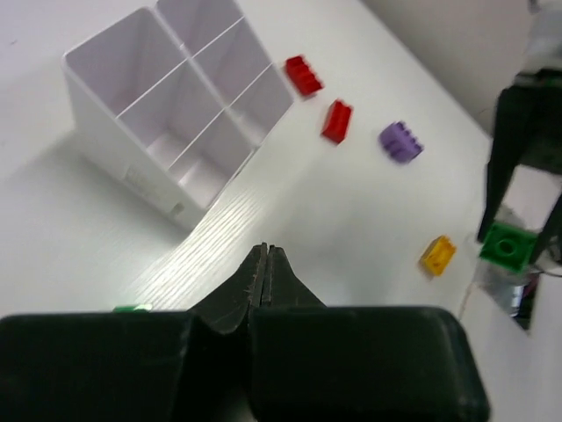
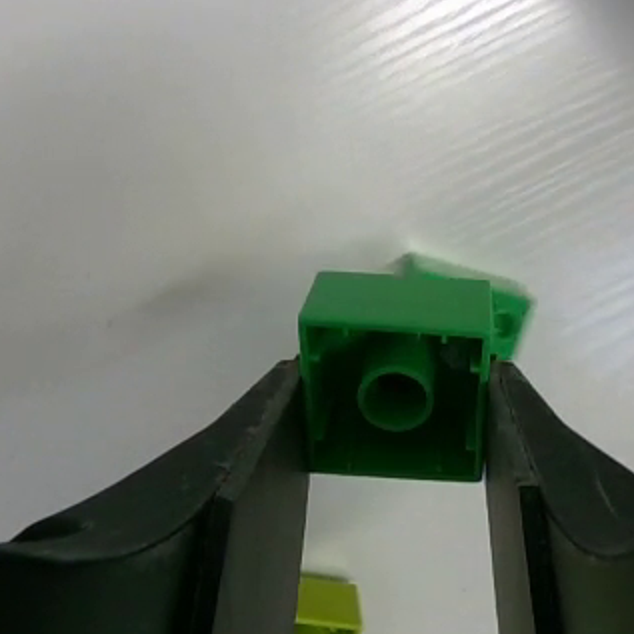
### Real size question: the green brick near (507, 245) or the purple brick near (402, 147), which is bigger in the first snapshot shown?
the purple brick

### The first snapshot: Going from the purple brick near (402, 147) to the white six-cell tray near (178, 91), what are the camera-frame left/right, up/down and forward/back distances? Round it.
29 cm to the left; 2 cm up; 19 cm back

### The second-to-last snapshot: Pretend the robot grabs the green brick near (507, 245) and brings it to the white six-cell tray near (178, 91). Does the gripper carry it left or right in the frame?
left

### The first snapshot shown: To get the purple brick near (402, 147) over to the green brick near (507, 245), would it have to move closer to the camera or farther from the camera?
closer

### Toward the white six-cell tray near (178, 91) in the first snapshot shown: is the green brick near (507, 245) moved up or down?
up

